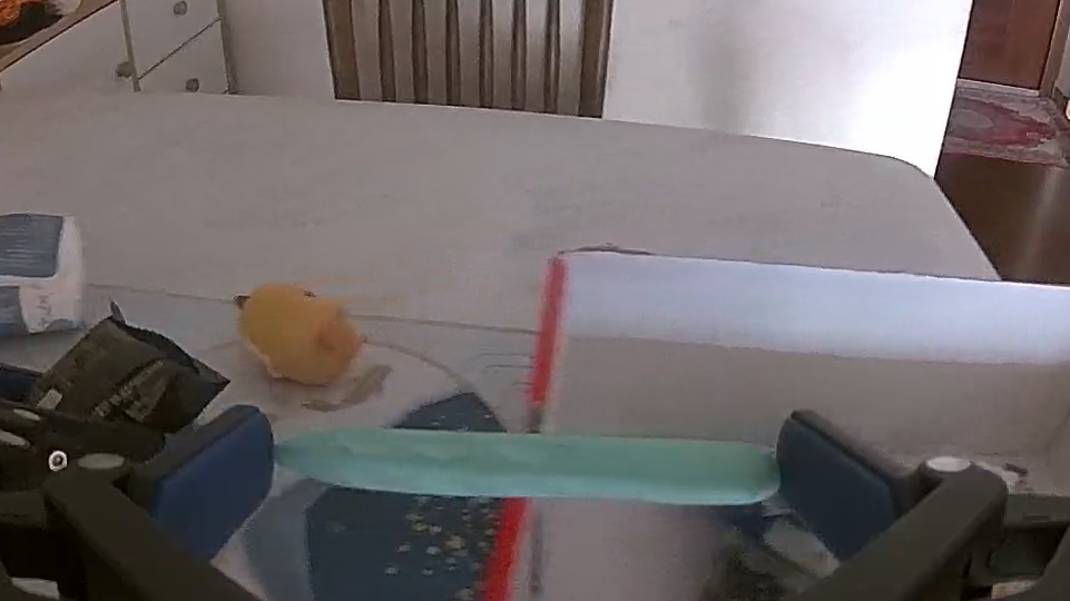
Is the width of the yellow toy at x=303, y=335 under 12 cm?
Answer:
Yes.
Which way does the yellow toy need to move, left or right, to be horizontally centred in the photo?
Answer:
right
